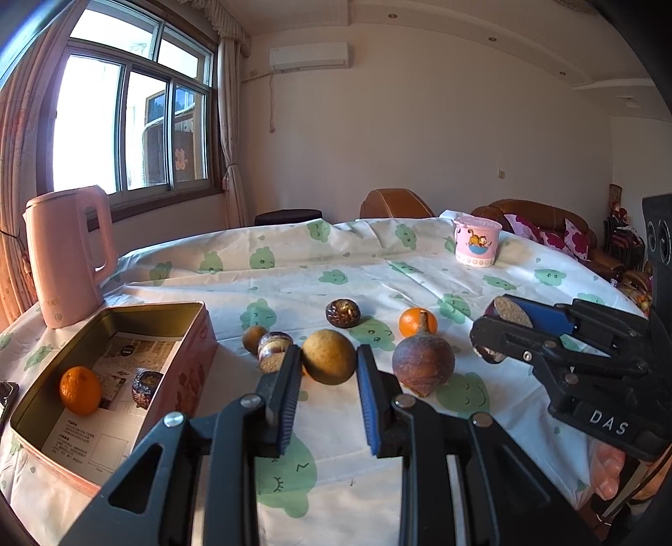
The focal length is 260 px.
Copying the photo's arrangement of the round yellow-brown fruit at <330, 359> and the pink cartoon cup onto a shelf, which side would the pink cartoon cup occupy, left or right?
Right.

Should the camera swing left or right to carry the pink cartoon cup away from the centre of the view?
Left.

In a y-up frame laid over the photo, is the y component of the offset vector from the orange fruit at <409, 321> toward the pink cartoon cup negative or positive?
Positive.

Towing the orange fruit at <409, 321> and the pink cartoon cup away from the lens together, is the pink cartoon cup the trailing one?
No.

